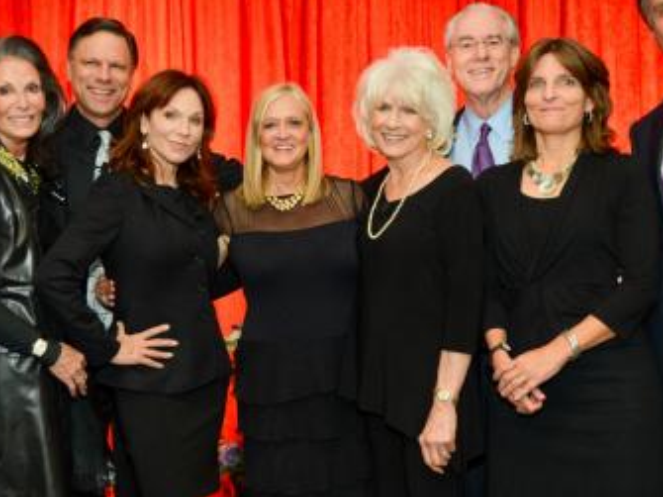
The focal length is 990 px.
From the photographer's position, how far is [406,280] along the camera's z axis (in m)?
2.64

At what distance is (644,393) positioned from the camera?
2.51 metres

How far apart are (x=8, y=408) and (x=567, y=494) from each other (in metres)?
1.47

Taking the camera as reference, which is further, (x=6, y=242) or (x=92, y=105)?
(x=92, y=105)

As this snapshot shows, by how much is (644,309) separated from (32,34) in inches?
186

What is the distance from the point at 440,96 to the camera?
280 centimetres

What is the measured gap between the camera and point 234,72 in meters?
6.40

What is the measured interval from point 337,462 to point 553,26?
15.7ft

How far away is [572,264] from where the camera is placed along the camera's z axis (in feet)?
8.36

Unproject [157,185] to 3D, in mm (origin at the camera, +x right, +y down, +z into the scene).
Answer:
(-519, -188, 2926)

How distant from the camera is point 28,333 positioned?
102 inches

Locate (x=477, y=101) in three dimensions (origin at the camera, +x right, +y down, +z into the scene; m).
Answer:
(0.49, -0.49, 3.35)

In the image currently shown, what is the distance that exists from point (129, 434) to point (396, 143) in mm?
1122

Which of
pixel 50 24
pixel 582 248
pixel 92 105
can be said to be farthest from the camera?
pixel 50 24

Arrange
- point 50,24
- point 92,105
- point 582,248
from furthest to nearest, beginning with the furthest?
point 50,24
point 92,105
point 582,248

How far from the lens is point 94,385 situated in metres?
2.95

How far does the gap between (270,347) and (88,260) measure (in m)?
0.56

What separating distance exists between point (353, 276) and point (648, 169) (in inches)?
33.7

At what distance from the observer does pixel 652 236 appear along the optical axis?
8.32ft

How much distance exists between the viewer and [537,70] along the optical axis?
2679mm

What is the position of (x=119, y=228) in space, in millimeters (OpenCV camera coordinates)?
(-605, -57, 2800)

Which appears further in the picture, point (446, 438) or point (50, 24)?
point (50, 24)
